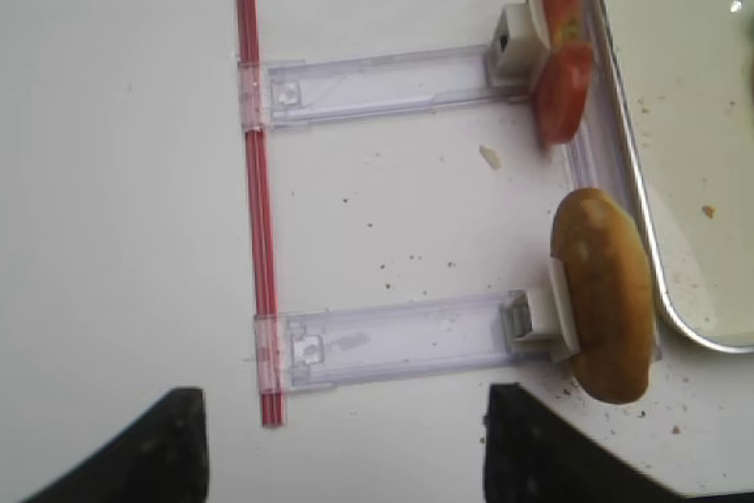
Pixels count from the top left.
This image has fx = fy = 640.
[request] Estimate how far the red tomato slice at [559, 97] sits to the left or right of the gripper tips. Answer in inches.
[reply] right by 3.9
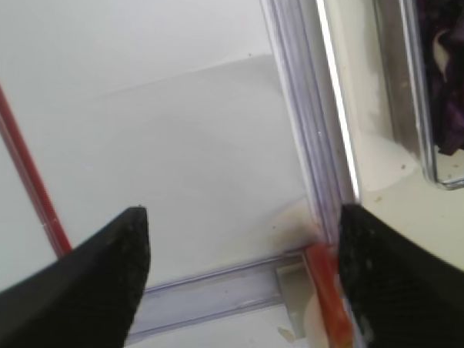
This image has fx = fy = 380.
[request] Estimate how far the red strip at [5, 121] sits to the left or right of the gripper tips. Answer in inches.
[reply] left by 5.3
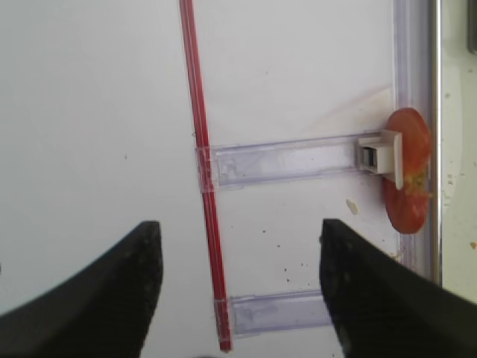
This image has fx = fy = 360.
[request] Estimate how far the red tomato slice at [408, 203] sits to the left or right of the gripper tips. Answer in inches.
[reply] right by 4.7
